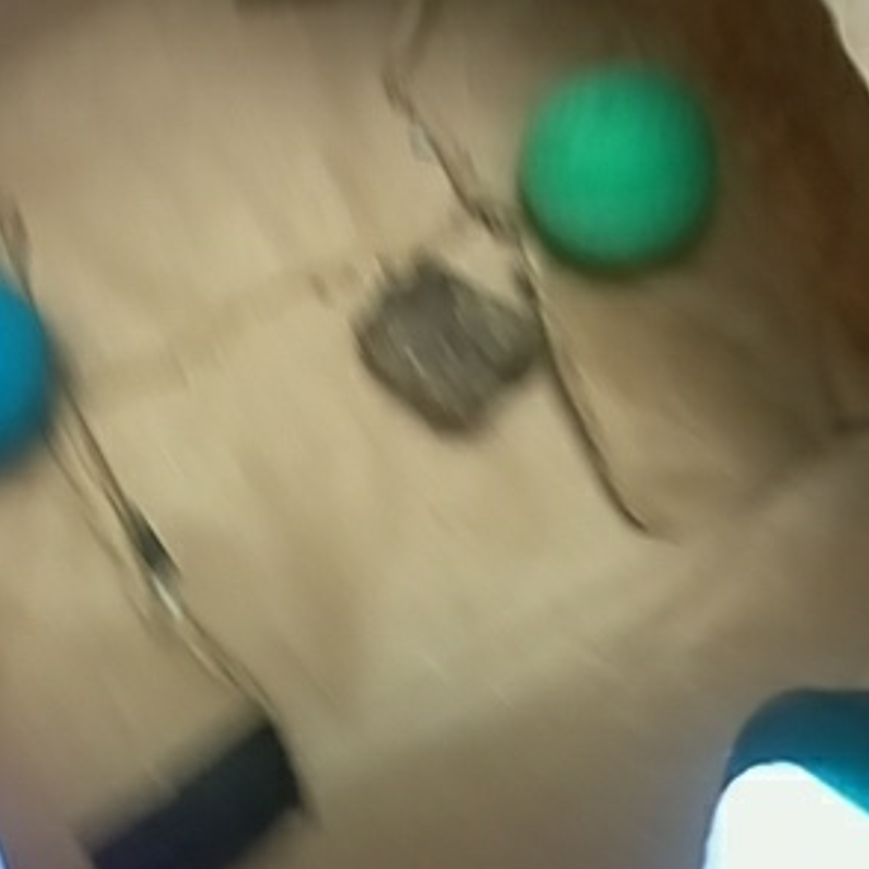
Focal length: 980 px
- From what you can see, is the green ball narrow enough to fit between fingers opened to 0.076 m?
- yep
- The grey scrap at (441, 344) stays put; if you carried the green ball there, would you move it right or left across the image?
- left
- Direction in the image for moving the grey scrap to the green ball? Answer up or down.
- up
